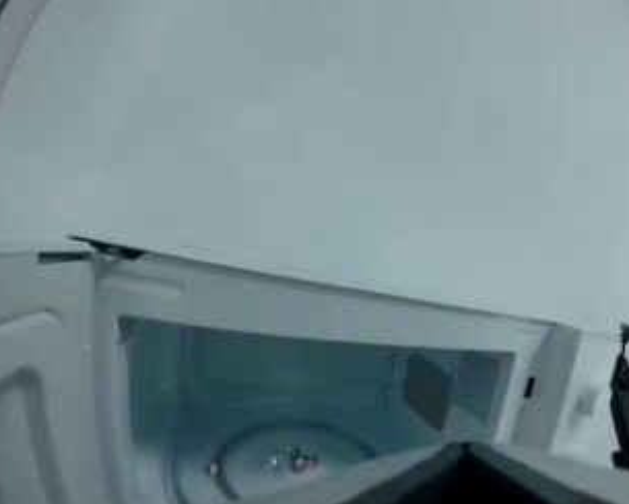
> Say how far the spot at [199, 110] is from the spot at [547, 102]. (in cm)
82.8 cm or so.
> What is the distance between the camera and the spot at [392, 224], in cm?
It's roughly 58.2 cm from the lens.
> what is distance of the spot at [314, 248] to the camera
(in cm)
I'd say 55.5 cm.
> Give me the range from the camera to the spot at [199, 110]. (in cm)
Somewhere near 51.2 cm.
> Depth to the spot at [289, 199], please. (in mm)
Roughly 545 mm from the viewpoint.
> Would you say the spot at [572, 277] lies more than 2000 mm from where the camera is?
no
